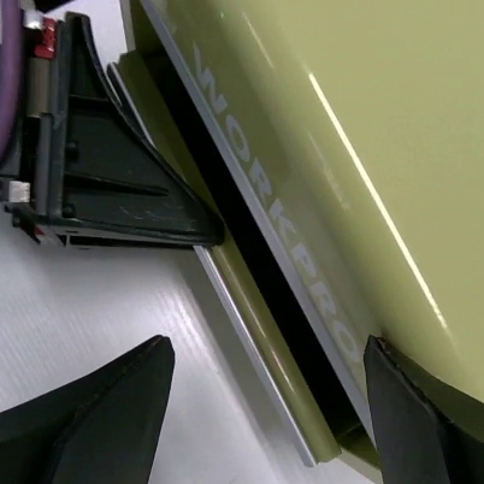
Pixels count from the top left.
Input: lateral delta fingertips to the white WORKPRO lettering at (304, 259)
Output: Just about 11 mm right.
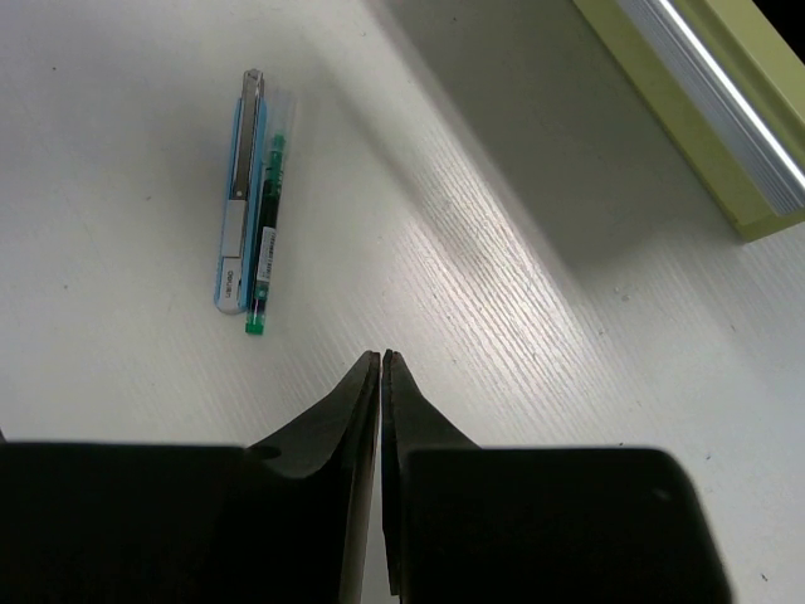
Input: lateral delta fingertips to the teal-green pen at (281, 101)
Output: Just about 66 mm left.
